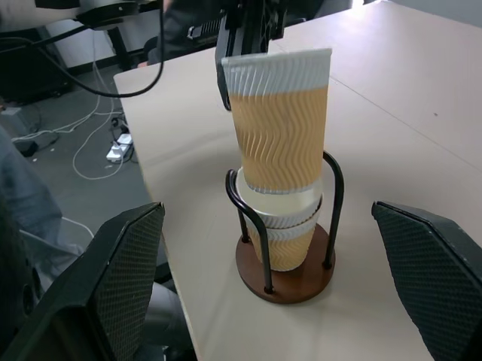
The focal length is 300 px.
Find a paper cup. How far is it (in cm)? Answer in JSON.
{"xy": [279, 90], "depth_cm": 16.1}
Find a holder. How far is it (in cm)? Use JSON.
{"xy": [298, 285], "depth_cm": 29.0}
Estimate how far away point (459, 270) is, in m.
0.06
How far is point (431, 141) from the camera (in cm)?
42.2
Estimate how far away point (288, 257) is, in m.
0.27
